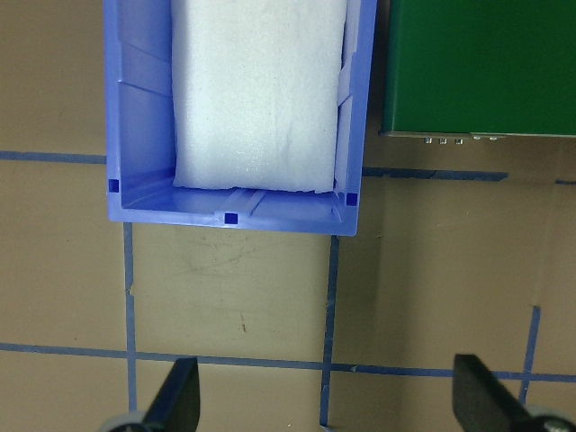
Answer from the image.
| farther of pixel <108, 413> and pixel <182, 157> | pixel <108, 413> |
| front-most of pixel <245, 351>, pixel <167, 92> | pixel <167, 92> |
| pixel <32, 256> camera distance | 49.4 centimeters |
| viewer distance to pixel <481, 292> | 48.5 centimeters |
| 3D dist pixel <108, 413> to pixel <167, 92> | 40.7 centimeters |
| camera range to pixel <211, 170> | 43.3 centimeters |
